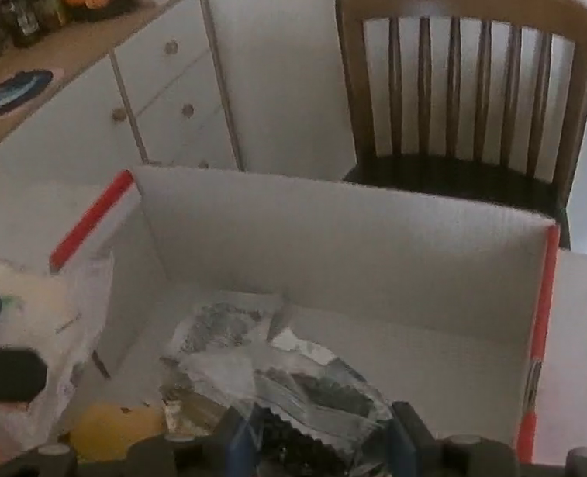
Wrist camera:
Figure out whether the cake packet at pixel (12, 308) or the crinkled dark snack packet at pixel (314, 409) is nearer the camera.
the crinkled dark snack packet
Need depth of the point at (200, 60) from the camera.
1102 mm
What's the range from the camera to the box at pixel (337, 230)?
350 mm
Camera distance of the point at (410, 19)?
955 mm
